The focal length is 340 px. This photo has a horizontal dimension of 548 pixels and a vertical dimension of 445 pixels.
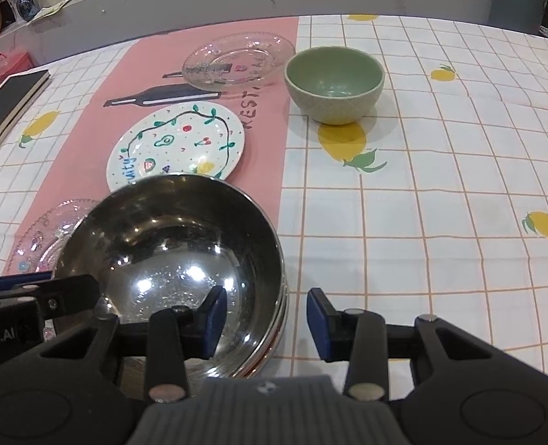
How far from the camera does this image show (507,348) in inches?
7.89

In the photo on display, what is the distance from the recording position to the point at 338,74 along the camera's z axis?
343mm

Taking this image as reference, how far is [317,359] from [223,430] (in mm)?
187

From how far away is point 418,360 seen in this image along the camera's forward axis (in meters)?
0.07

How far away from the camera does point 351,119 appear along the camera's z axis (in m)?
0.32

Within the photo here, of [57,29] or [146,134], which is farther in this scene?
[57,29]

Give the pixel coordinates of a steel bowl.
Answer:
[183, 236]

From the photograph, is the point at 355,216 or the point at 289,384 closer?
the point at 289,384

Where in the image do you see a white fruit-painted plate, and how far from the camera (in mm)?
(178, 149), 337 mm

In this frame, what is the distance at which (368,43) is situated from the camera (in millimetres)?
428

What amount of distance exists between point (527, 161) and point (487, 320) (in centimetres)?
19.4

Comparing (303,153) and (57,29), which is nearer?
(303,153)

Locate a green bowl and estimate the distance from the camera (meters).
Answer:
(335, 84), 0.349 meters

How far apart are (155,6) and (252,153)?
4.819 feet

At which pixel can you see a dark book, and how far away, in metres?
[1,109], 0.446 metres

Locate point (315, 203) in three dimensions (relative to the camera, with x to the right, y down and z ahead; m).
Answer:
(0.036, -0.016, 0.290)

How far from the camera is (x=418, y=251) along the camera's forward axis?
0.26 m

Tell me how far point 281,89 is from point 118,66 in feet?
1.00

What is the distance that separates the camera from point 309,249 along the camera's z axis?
0.27m

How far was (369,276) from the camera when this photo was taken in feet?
0.82

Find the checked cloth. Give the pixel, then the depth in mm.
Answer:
[455,204], 273 mm

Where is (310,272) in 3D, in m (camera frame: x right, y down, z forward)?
(0.028, 0.038, 0.257)
